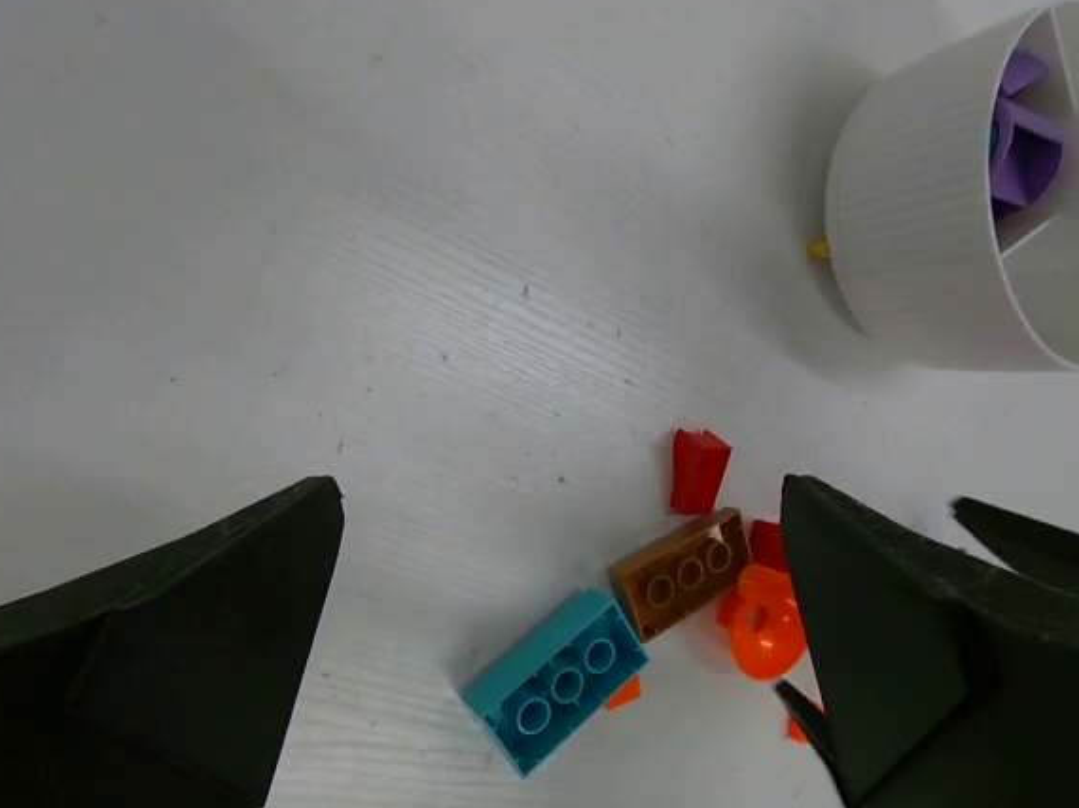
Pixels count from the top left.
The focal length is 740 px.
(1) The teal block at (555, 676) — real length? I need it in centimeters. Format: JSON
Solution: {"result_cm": 6.2}
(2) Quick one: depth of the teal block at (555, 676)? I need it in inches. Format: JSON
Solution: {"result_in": 10.4}
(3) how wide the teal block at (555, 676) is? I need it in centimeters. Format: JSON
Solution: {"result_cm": 3.7}
